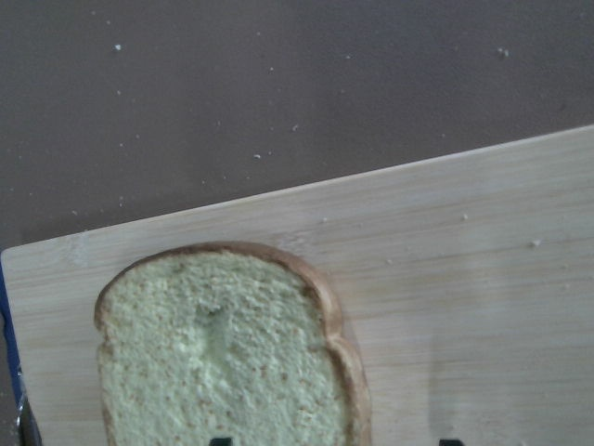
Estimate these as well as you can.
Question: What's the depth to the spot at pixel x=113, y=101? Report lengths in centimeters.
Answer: 21.6 cm.

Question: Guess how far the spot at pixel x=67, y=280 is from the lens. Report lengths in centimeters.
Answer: 21.1 cm from the camera.

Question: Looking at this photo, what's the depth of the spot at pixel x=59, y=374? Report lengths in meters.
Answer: Estimated at 0.216 m.

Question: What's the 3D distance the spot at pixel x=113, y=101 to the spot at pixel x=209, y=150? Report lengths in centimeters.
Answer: Best guess: 6.0 cm.

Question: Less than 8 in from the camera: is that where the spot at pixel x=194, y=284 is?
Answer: Yes.

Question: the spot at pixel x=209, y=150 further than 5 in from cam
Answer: Yes.

